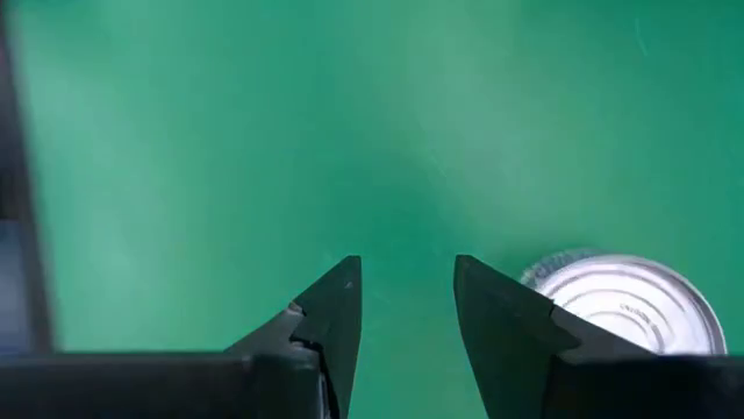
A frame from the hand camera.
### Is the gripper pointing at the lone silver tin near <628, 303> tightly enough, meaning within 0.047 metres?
No.

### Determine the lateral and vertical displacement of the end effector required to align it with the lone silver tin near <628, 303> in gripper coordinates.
Right 10.4 centimetres, then down 4.2 centimetres.

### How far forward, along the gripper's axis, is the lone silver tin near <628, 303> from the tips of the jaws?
Approx. 4.6 centimetres.

